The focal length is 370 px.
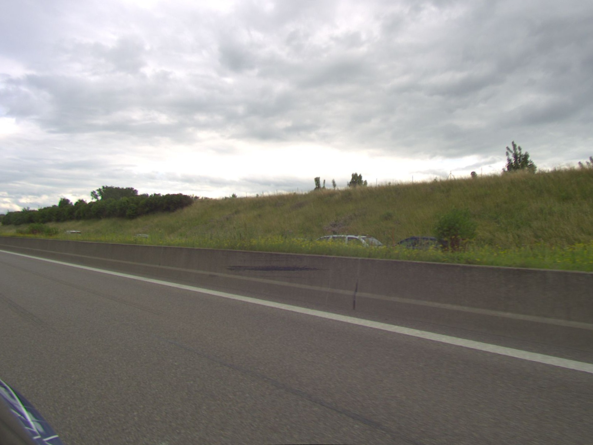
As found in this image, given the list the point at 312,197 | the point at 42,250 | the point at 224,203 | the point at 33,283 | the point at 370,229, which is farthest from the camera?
the point at 224,203

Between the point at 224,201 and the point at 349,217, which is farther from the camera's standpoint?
the point at 224,201

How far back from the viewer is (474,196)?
39.3 metres

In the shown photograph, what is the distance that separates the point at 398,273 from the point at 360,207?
43664 mm

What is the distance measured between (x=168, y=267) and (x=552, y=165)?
4045cm

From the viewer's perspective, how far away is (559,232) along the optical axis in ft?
94.5

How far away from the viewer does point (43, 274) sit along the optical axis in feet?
42.7

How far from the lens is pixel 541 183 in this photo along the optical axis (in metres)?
35.8

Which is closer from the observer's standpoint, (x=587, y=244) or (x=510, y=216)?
(x=587, y=244)

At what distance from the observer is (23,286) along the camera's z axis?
1015 centimetres

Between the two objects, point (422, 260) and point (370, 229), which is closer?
point (422, 260)

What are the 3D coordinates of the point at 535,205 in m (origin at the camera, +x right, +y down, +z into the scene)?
(22.08, -1.50, 33.13)

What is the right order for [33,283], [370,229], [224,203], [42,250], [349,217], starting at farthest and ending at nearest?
[224,203]
[349,217]
[370,229]
[42,250]
[33,283]

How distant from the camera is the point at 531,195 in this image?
35.2 m

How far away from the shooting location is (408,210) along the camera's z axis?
4310 cm

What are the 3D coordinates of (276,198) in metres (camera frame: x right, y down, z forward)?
(-3.44, -4.05, 66.10)

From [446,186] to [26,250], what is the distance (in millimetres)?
40240

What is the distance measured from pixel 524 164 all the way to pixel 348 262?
159 ft

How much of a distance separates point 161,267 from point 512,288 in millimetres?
9918

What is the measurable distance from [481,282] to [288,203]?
188ft

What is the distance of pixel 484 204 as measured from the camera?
37.2 m

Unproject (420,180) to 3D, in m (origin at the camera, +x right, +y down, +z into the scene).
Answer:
(16.13, -5.32, 47.35)

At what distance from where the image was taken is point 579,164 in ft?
117
